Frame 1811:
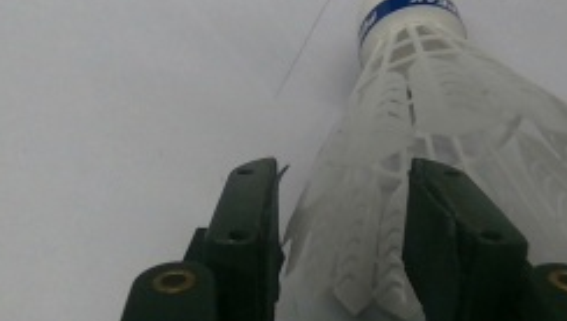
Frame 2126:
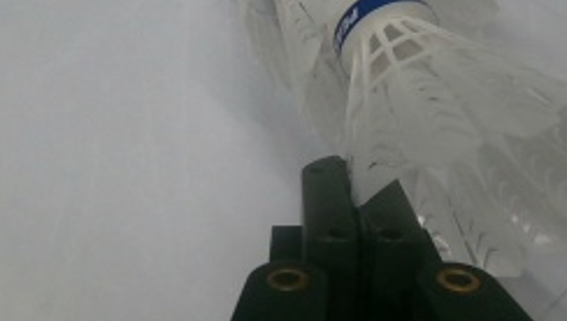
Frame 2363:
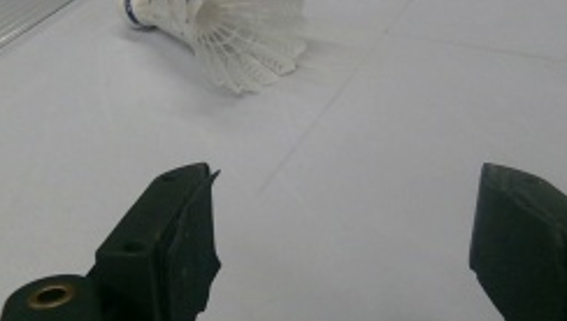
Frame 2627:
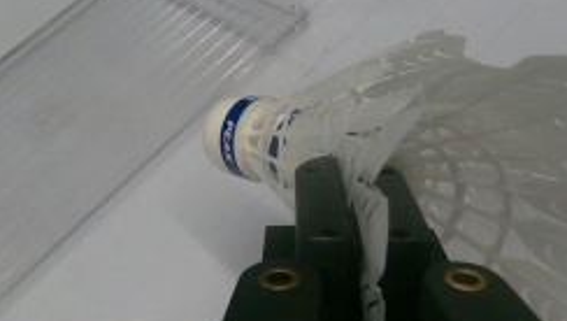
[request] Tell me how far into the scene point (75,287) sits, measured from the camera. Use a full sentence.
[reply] Point (75,287) sits 20 cm from the camera.
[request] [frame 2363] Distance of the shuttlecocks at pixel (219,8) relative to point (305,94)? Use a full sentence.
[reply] From point (305,94) to the shuttlecocks at pixel (219,8) it is 6 cm.
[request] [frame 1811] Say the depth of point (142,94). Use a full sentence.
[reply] From the lens, point (142,94) is about 15 cm away.
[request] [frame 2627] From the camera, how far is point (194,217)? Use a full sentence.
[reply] The image puts point (194,217) at a depth of 20 cm.
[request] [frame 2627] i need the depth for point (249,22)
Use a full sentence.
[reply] Relative to the camera, point (249,22) sits at a depth of 27 cm.
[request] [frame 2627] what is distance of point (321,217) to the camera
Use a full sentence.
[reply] As far as I can tell, point (321,217) is 9 cm from the camera.
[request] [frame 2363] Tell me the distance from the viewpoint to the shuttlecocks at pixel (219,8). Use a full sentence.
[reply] Seen from the camera, the shuttlecocks at pixel (219,8) lie at a depth of 27 cm.
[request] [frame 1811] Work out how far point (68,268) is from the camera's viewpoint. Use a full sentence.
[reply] As far as I can tell, point (68,268) is 13 cm from the camera.
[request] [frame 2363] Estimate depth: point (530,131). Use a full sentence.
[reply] The distance between the lens and point (530,131) is 22 cm.
